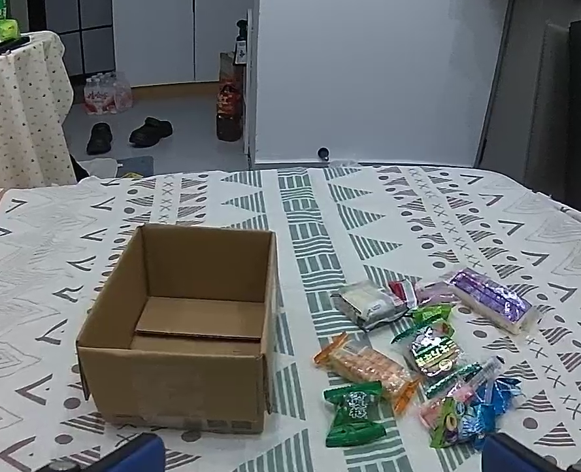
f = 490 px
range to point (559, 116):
34.3 inches
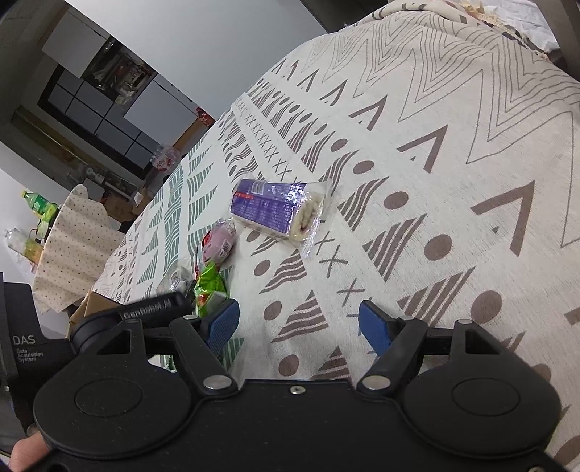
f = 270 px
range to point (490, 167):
5.2 inches
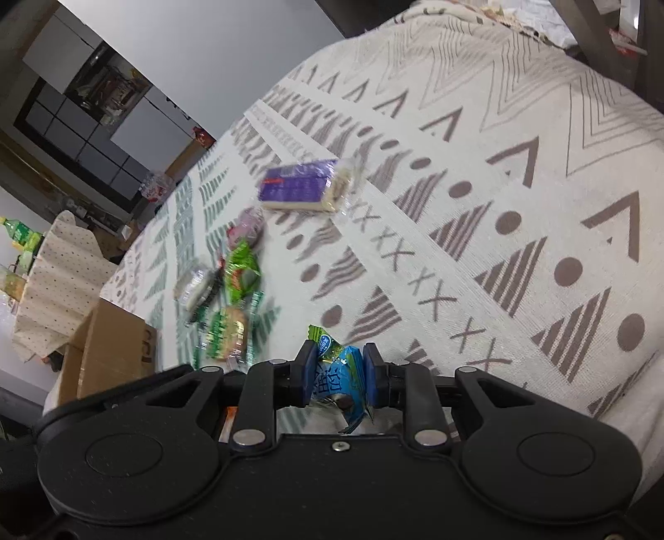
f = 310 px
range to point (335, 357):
5.0 inches
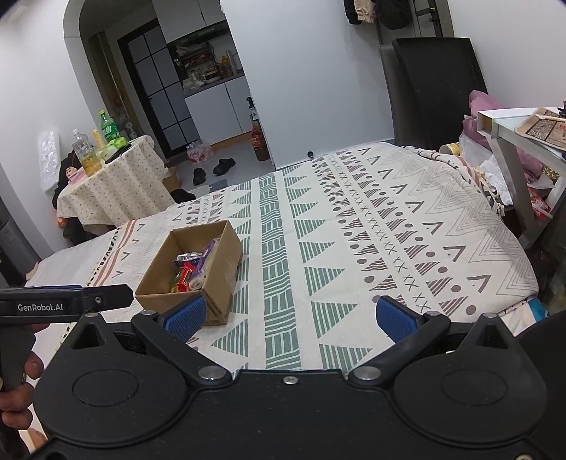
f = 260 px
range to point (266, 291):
18.9 inches
